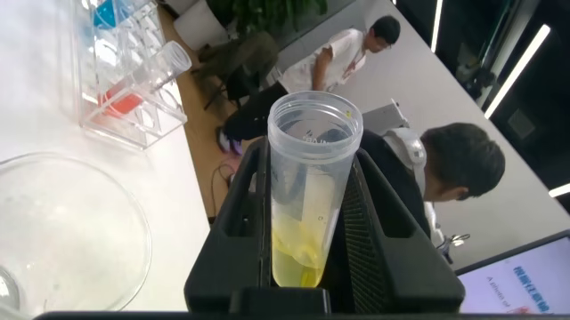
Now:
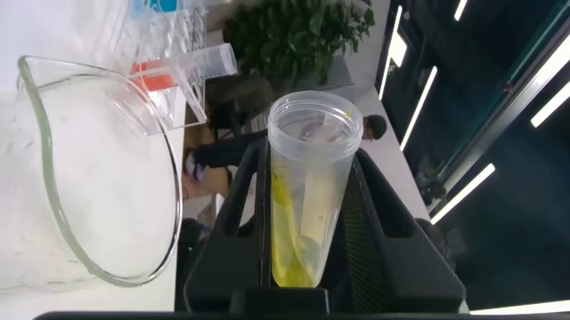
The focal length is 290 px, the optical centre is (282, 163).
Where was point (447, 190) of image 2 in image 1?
[497, 74]
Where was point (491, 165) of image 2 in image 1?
[544, 28]
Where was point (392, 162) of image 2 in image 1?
[423, 65]
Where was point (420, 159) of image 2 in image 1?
[458, 50]
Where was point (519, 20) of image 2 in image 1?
out of view
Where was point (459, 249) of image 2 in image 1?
[525, 131]
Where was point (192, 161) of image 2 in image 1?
[225, 138]
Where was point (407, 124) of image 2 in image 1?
[431, 18]
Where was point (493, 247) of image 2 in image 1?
[567, 117]
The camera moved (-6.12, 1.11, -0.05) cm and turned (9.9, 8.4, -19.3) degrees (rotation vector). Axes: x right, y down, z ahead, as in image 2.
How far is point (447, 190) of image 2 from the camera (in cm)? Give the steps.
Same point in image 1: (497, 74)
Lens distortion: small
Without the rotation = (497, 74) rotated by (-9.9, -8.4, 19.3) degrees = (442, 192)
Parallax in x = 442 - 447 = -5 px, too small to triangulate
Depth by eye ≈ 421.0 cm
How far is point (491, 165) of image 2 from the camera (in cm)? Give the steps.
Same point in image 1: (544, 28)
Lens distortion: small
Without the rotation = (544, 28) rotated by (-9.9, -8.4, 19.3) degrees = (485, 168)
Parallax in x = 485 - 491 = -6 px, too small to triangulate
Depth by eye ≈ 343.4 cm
